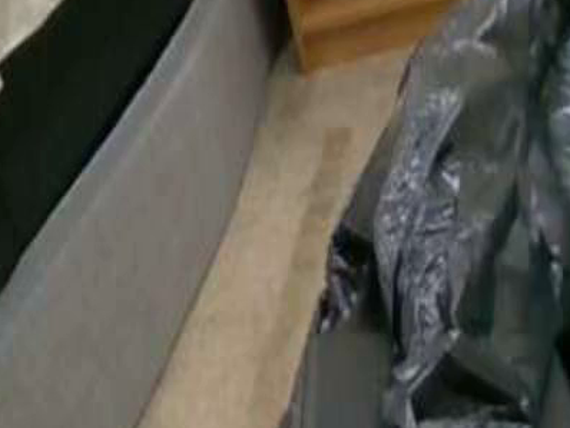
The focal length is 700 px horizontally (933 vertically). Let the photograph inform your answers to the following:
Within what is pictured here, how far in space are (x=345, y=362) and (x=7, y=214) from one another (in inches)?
24.41

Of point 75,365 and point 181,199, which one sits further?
point 181,199

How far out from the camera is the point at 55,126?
752 mm

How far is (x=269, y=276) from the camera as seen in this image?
0.882 m

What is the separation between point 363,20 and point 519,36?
115.5 cm

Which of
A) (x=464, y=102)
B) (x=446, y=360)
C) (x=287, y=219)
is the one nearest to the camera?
(x=446, y=360)

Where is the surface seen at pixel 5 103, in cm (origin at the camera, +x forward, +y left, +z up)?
(68.6, 25.6, 7.4)

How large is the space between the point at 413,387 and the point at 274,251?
82.0 cm

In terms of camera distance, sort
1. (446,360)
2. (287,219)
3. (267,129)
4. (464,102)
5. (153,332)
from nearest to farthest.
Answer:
(446,360)
(464,102)
(153,332)
(287,219)
(267,129)

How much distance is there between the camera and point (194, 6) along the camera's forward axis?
1092 mm

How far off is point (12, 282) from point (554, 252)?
62.7 centimetres

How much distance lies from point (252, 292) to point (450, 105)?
2.488 ft

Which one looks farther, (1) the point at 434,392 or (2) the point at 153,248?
(2) the point at 153,248

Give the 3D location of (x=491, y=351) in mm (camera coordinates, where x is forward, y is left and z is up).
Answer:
(97, -30, -15)

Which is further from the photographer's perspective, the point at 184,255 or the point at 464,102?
the point at 184,255

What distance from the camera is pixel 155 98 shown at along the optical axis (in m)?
0.903

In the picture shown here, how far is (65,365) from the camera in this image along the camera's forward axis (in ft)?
2.215

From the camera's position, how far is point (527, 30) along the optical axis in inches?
4.74

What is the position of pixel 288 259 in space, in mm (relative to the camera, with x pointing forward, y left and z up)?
(895, -7, -45)

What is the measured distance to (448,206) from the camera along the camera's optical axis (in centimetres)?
11.0

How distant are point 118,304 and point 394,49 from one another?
0.680 m

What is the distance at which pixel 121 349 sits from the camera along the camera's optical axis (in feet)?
2.461

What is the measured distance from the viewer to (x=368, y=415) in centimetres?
10.2
